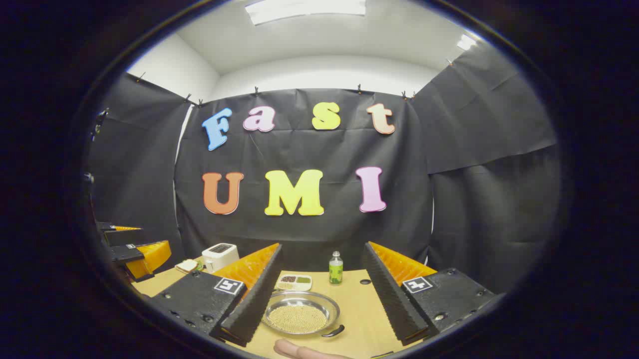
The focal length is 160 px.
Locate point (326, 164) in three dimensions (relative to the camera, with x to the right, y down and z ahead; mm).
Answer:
(31, -137, 998)

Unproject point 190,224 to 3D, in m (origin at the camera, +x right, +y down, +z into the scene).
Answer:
(-0.922, 0.326, 0.820)

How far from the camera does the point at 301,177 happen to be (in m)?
0.982

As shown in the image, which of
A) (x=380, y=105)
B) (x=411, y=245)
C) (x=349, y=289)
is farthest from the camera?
(x=380, y=105)

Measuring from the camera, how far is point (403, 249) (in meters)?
0.872

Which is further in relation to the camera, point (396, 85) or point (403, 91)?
point (396, 85)

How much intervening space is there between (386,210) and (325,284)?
605mm

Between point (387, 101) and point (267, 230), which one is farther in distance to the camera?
point (387, 101)

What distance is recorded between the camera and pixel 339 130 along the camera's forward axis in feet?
3.380

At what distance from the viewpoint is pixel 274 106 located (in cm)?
104.4

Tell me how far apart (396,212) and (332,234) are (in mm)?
433

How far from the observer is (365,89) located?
3.674 ft

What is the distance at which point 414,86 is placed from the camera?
1381 millimetres

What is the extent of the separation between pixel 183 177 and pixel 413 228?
5.438ft

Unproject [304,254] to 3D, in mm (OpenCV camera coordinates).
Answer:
(-100, 487, 888)

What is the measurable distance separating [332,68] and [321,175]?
1593mm

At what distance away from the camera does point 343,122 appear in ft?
3.429

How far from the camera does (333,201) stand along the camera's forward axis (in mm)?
950

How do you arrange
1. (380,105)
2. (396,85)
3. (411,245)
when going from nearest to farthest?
(411,245) → (380,105) → (396,85)

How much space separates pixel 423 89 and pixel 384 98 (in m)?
0.354

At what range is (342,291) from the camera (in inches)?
21.58

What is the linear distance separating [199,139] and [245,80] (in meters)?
1.280
